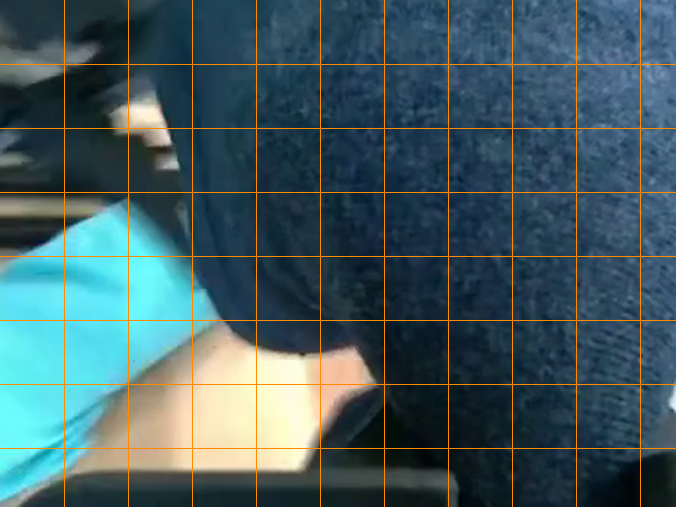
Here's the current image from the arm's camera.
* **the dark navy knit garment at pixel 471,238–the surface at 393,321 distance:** 1.3cm
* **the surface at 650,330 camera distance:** 5.7cm
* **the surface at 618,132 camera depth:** 5.8cm
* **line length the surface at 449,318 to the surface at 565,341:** 1.2cm
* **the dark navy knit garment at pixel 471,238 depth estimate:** 5.8cm
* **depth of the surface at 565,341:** 5.6cm
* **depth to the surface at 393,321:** 6.3cm
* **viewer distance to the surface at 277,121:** 6.9cm
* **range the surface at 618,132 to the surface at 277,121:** 3.8cm
